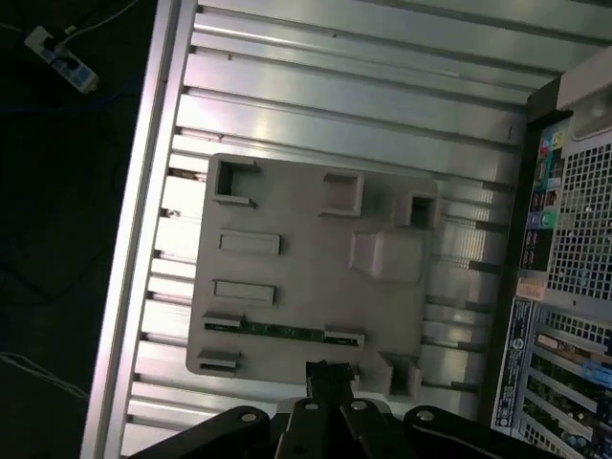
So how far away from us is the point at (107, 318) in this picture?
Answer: 14.0 inches.
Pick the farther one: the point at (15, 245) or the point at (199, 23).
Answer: The point at (15, 245).
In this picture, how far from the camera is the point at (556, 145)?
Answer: 12.8 inches.
